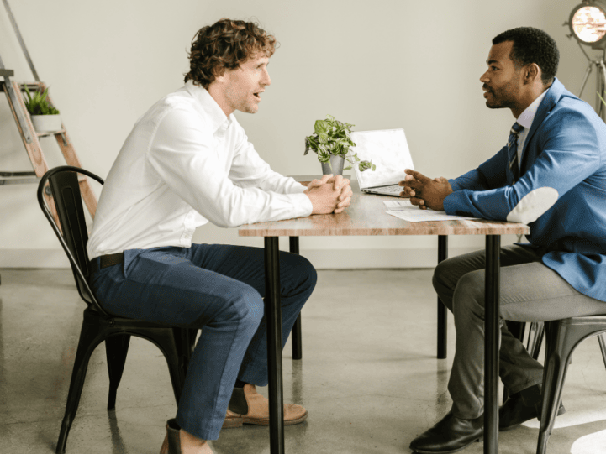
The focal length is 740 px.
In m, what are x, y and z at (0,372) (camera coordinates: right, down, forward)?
(-1.21, 0.58, 3.02)

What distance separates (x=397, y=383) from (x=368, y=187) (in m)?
0.77

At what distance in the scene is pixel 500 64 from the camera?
226 cm

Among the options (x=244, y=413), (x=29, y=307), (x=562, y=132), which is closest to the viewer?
(x=562, y=132)

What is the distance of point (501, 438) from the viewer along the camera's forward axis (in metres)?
2.29

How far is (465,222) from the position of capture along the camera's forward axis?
1.91 metres

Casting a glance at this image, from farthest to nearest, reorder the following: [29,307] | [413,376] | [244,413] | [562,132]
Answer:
[29,307] → [413,376] → [244,413] → [562,132]

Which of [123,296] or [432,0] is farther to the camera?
[432,0]

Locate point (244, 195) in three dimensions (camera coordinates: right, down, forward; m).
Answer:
(-0.16, -0.09, 1.98)

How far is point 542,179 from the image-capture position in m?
2.01

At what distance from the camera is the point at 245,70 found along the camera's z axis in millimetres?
2225

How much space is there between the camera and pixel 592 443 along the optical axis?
2230 millimetres

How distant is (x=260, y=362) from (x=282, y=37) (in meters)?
2.82

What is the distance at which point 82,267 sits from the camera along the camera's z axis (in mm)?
2346

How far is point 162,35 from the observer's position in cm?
474

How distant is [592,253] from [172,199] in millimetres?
1241

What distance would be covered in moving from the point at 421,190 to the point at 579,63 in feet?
9.70

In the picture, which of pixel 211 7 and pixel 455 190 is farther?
pixel 211 7

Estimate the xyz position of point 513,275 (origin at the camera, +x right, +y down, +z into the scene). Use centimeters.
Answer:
(60, 14, 206)

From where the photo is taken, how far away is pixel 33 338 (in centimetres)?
346

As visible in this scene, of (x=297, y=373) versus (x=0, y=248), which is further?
(x=0, y=248)

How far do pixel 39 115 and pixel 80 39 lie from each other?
664 mm

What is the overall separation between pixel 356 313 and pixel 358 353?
25.9 inches
